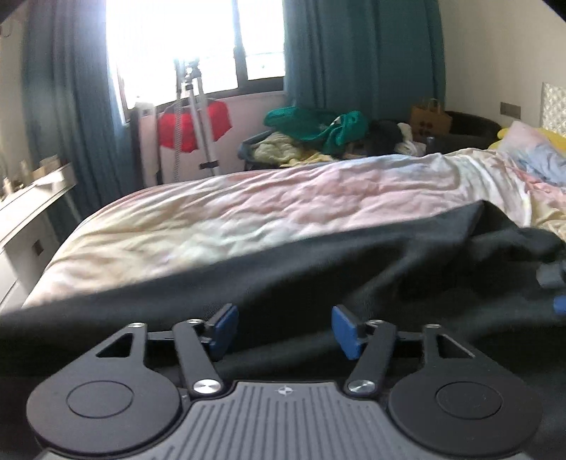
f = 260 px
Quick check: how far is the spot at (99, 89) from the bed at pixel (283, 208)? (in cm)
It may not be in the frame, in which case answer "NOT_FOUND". Close to 170.9 cm.
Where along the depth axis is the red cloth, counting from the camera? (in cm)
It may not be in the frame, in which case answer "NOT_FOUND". It's about 112.7 cm away.
